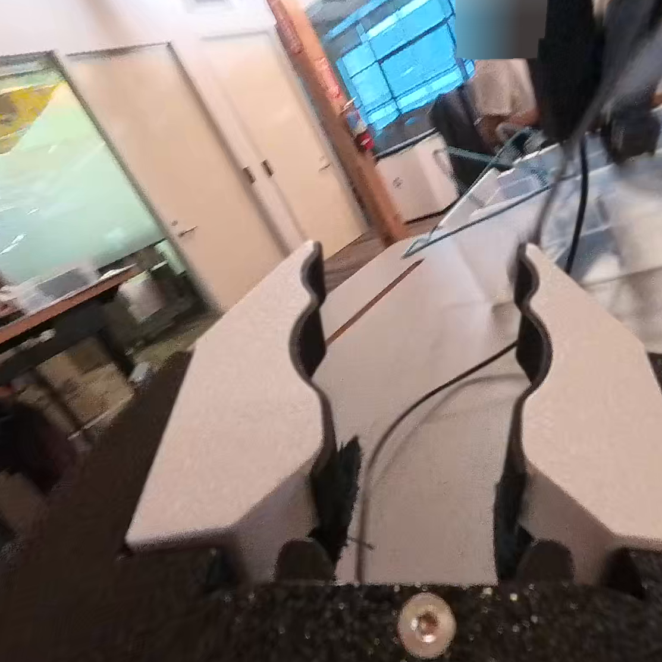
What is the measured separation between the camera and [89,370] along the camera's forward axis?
5012 millimetres

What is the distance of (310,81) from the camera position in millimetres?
3689

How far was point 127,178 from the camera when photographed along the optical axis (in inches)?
159.81

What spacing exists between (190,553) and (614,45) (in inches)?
8.94

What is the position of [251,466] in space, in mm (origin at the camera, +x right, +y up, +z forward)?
(-10, -19, 75)

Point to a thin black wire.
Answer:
[424, 395]

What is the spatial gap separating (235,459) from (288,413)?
0.035 ft

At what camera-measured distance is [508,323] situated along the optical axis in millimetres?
419

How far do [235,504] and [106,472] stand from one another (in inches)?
0.82

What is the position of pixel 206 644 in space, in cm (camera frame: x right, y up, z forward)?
(-1.1, -3.1, 5.4)

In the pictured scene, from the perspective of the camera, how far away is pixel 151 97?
13.928ft

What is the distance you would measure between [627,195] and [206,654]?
1.345 ft

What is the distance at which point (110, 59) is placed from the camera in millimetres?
4062

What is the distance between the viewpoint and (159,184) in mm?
4234

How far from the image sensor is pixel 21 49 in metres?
3.66
